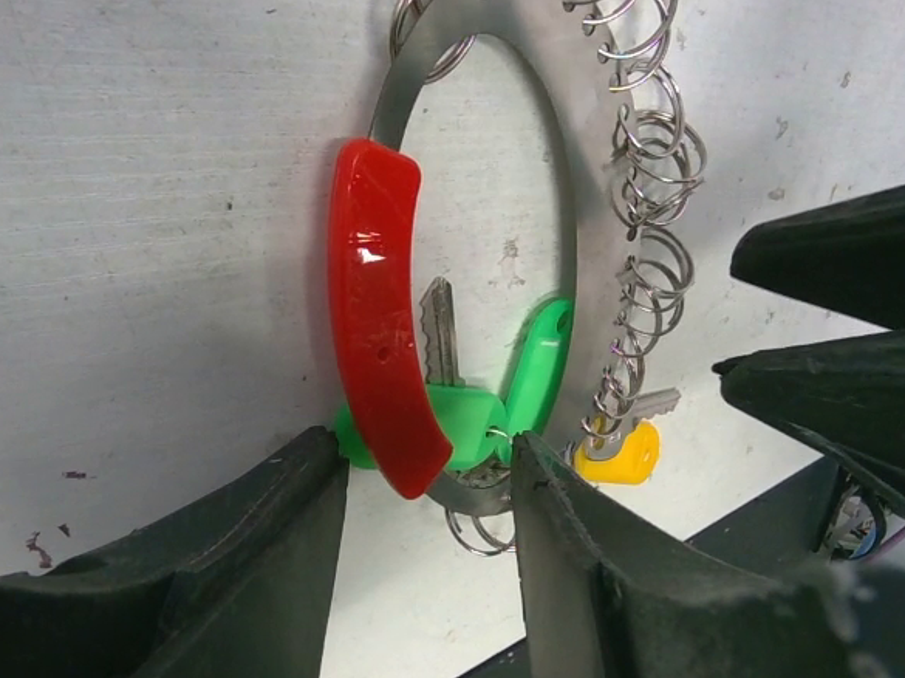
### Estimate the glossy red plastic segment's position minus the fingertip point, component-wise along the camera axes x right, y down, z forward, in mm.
[-7, -51, -26]

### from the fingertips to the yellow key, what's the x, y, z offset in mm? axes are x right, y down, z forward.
[67, 20, 81]

